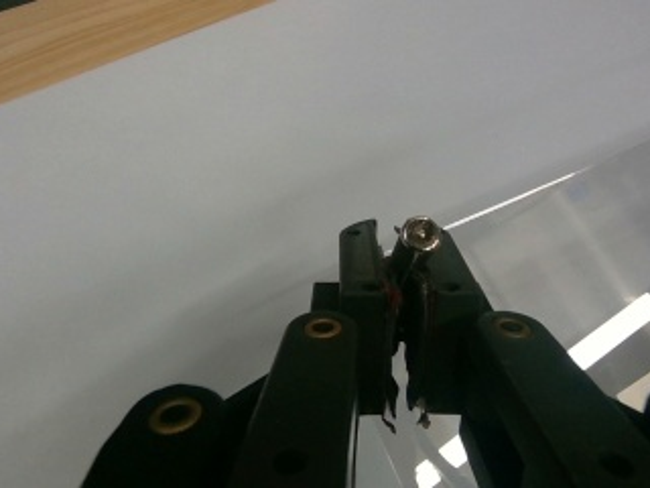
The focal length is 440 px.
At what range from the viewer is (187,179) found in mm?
190

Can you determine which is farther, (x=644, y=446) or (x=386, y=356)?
(x=386, y=356)

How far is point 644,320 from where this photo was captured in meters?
0.167

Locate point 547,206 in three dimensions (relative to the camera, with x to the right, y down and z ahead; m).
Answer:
(0.098, -0.017, 0.188)

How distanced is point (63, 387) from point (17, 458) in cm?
2.4

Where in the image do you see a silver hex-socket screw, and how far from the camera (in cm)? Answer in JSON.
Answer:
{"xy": [421, 232], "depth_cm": 9.0}

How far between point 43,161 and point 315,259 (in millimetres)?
123

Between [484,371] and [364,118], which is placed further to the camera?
[364,118]

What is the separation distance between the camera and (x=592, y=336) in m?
0.165

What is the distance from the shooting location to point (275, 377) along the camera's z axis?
0.208 feet

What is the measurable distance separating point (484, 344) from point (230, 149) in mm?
155

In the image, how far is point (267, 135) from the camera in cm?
20.0

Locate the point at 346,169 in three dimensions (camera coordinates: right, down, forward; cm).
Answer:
(1.0, -3.3, 19.4)

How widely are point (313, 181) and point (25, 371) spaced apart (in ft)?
0.413

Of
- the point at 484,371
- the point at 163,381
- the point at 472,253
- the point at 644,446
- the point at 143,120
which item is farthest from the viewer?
the point at 143,120

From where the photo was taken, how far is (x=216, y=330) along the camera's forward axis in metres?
0.164

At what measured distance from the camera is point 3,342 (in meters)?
0.161

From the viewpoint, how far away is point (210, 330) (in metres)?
0.164
